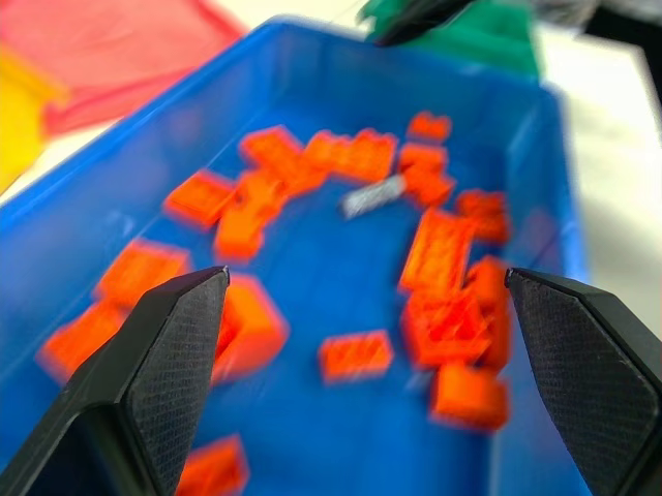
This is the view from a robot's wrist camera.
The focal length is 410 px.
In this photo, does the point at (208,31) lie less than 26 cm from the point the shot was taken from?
no

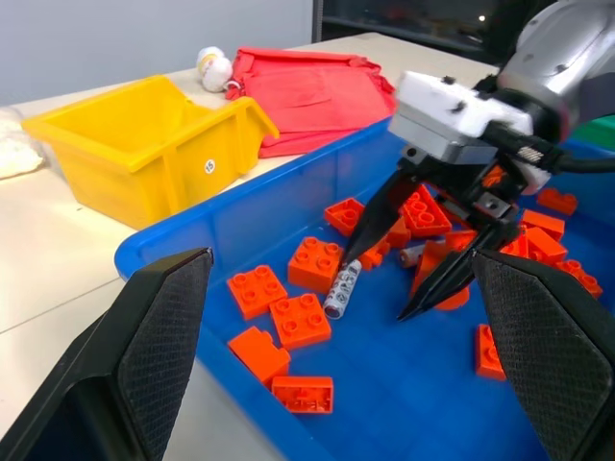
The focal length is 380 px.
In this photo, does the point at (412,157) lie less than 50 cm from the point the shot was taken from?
yes

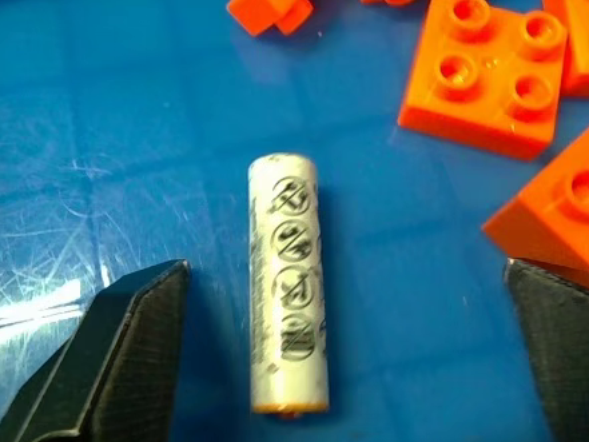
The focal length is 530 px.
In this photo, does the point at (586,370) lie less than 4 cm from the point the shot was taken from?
no

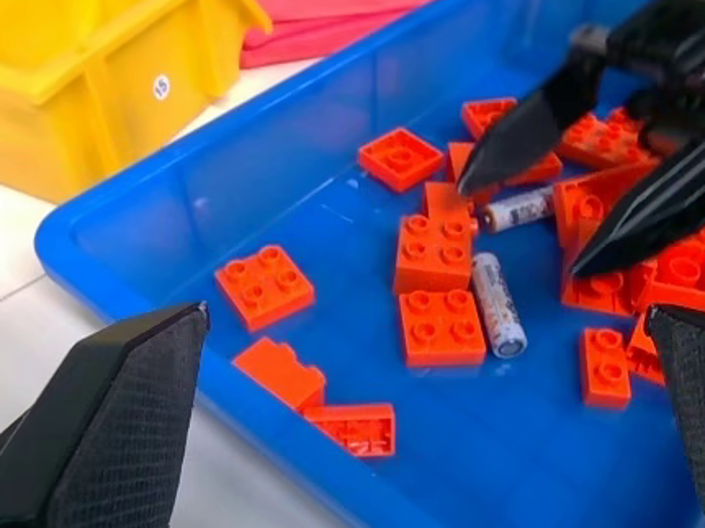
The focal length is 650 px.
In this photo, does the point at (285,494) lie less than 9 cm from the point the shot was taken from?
no

